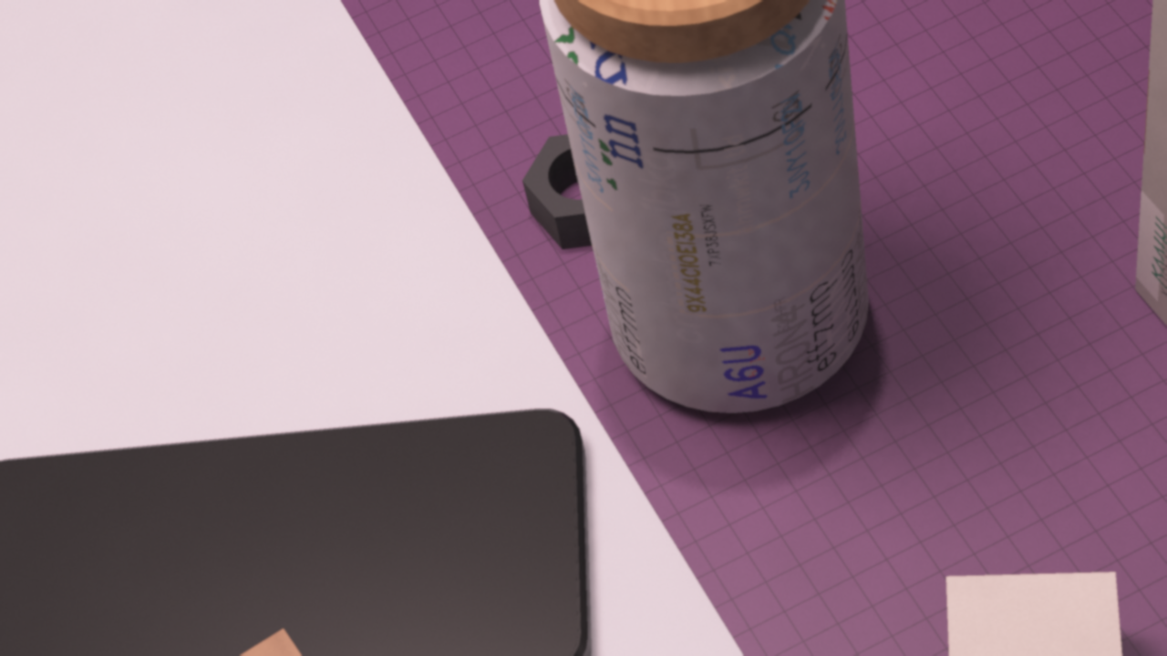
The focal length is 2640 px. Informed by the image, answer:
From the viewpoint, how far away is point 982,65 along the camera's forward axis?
2.205ft

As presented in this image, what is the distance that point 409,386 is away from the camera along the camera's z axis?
639 mm

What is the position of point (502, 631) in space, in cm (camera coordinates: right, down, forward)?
(-1.8, 6.8, 58.7)

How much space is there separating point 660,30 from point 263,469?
0.169 metres

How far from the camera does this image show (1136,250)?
2.076 ft

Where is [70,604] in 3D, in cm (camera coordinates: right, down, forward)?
(-11.8, 6.3, 60.7)

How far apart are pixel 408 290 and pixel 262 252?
1.63 inches

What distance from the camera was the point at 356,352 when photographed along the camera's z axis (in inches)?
25.49

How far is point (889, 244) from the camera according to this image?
0.643 meters

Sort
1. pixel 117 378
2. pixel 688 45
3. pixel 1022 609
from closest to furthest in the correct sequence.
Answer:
pixel 688 45, pixel 1022 609, pixel 117 378

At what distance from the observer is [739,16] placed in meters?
0.510

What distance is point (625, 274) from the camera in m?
0.585

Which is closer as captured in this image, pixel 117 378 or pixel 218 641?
pixel 218 641

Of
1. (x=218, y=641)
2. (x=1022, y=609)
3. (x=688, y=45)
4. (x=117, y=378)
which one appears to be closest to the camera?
(x=688, y=45)

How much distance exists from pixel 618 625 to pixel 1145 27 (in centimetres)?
21.2

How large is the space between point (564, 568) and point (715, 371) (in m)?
0.056

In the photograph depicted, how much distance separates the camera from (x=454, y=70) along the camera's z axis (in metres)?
0.695

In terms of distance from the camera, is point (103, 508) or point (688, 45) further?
point (103, 508)

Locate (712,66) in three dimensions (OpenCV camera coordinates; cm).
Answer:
(2.5, -5.1, 52.0)

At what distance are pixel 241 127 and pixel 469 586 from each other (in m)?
0.162

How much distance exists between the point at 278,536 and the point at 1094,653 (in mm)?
188

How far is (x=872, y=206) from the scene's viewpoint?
651 mm
